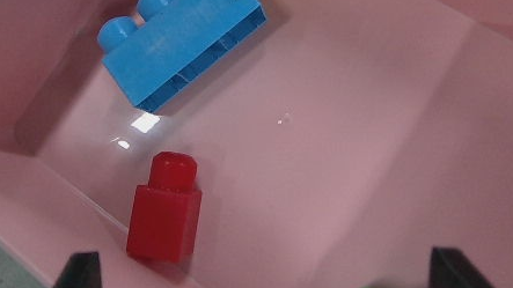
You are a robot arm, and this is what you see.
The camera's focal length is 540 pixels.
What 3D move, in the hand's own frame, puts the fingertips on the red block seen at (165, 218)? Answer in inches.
left 1.7; down 1.6; forward 5.4
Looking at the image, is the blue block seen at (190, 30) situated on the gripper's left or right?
left
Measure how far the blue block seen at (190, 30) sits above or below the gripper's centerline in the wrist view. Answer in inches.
up 2.4
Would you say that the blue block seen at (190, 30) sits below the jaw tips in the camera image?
no
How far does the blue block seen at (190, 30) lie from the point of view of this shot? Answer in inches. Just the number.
12.4
